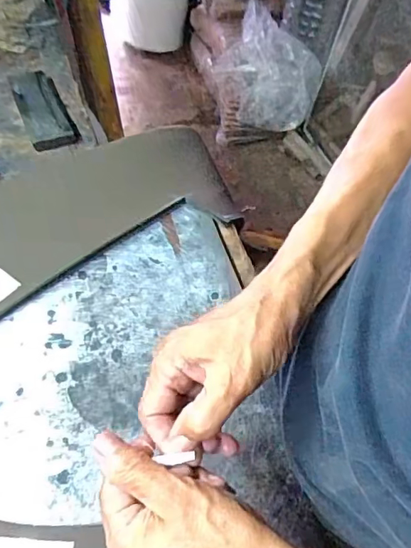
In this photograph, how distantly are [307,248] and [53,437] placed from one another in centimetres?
27.7

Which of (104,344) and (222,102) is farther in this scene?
(222,102)

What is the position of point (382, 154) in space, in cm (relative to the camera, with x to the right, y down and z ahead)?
(12.8, -8.7, 34.1)

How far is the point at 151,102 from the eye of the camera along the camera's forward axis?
1.969 m

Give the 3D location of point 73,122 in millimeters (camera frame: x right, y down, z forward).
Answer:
(-175, -206, 691)

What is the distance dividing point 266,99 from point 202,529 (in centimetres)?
153.9

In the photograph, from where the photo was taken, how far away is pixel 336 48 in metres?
1.635

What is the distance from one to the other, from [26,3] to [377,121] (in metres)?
0.763

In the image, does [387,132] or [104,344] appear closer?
[387,132]

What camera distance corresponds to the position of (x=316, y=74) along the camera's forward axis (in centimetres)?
164.1

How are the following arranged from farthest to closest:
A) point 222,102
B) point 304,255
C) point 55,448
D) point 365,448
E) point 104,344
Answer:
point 222,102 > point 104,344 > point 55,448 > point 304,255 > point 365,448

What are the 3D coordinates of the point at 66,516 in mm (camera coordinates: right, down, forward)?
(-107, 191, 404)

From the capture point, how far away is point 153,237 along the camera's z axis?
0.535 meters

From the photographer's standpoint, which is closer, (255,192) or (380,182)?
(380,182)

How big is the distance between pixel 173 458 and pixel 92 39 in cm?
139.8

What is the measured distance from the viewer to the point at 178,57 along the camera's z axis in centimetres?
213.6

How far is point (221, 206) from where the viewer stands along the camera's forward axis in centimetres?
55.0

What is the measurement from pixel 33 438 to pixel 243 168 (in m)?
1.499

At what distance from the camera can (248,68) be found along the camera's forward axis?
1722 mm

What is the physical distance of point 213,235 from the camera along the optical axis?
529 mm

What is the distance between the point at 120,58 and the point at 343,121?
0.952 m

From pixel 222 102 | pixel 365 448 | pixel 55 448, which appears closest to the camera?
pixel 365 448

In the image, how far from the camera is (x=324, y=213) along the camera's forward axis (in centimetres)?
33.3
